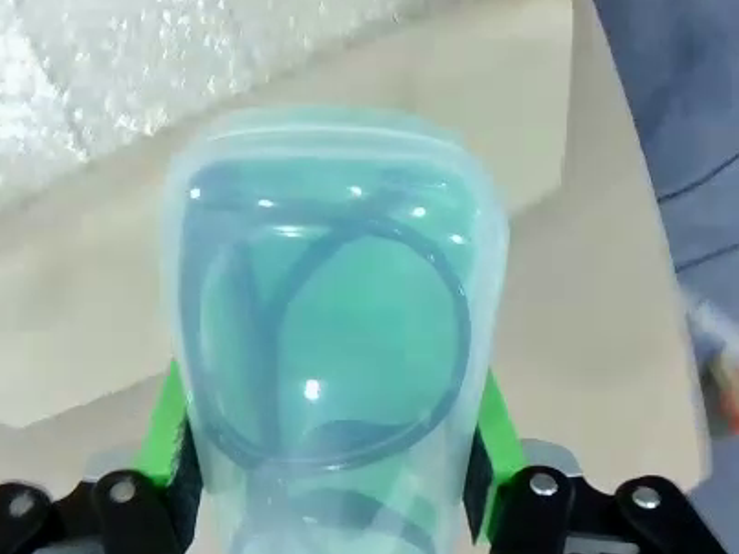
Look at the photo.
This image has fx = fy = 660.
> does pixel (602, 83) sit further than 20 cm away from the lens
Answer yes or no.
yes
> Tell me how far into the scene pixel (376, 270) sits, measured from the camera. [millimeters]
approx. 101 mm
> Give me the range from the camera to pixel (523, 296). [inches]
approx. 15.6 in
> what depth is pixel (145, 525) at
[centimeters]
approx. 9.2 cm
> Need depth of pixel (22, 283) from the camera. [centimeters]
approx. 24.0 cm
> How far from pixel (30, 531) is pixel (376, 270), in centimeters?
approx. 6.8 cm
